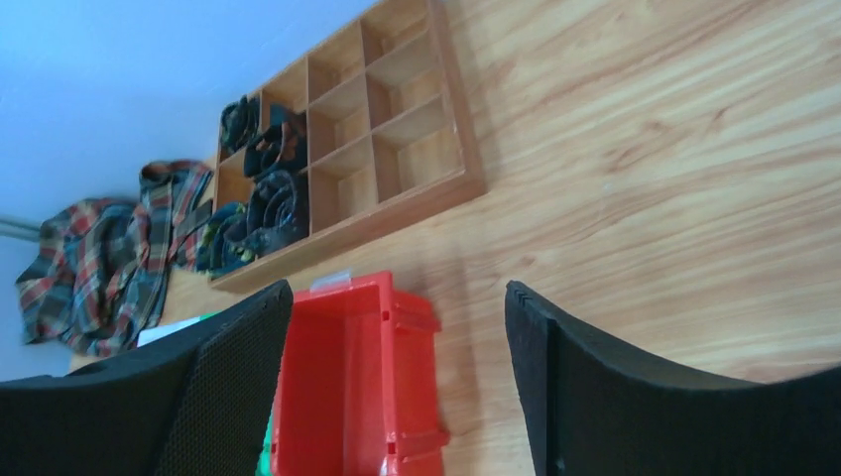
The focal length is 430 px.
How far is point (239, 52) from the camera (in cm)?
52.6
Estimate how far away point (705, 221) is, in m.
0.287
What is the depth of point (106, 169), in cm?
68.8
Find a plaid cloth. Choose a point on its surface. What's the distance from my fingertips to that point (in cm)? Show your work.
Where the fingertips would meet: at (399, 291), depth ≈ 14.9 cm
Plaid cloth: at (91, 285), depth ≈ 66.7 cm
Ahead = object depth - fingertip depth = 66.7 - 14.9 = 51.8 cm
Right of the fingertips ≈ -50.8 cm
Down from the fingertips ≈ 5.9 cm
Distance = sqrt(ahead^2 + right^2 + down^2) = sqrt(51.8^2 + (-50.8)^2 + 5.9^2) = 72.8 cm
